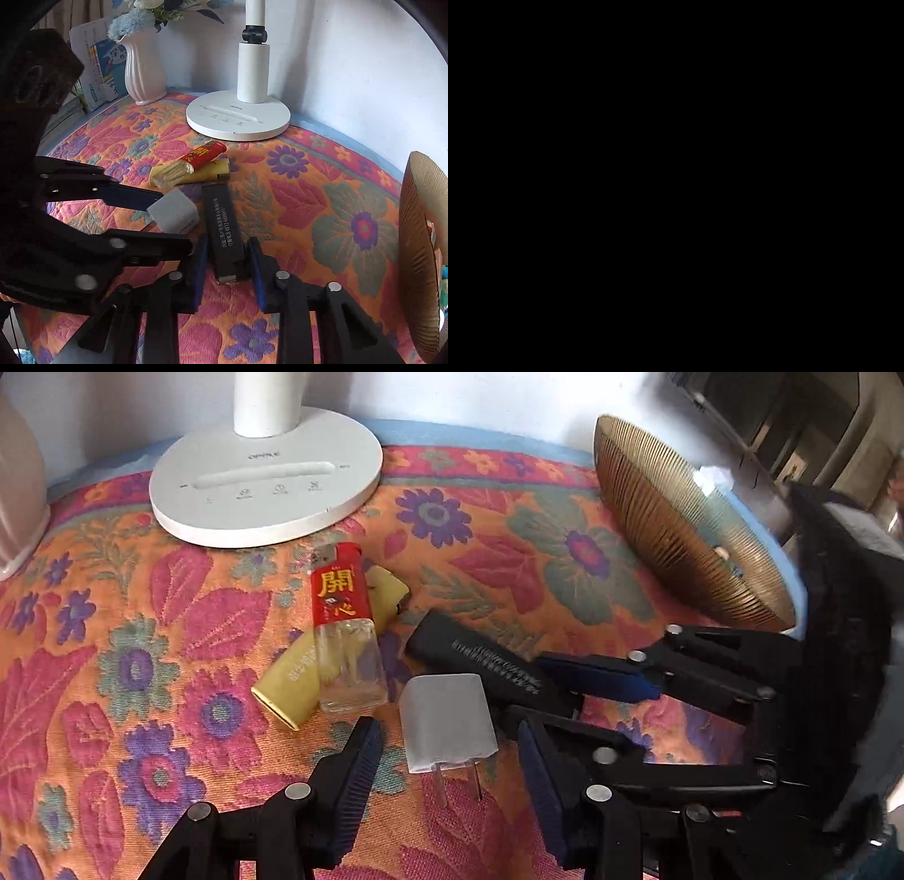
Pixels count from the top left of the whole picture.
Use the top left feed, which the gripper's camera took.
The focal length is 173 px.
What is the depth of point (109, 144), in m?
0.21
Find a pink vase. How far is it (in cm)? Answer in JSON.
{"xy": [144, 73], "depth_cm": 23.8}
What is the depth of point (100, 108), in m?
0.36
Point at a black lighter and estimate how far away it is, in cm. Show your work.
Pixel: (224, 230)
Opposite edges: (208, 236), (239, 230)
Size in the image = √((239 − 208)² + (236 − 230)²) = 32 px
Real size ≈ 2.2 cm
Distance from the camera = focal length × real size / size in the image = 173 × 2.2 / 32 = 11.9 cm
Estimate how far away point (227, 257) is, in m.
0.11
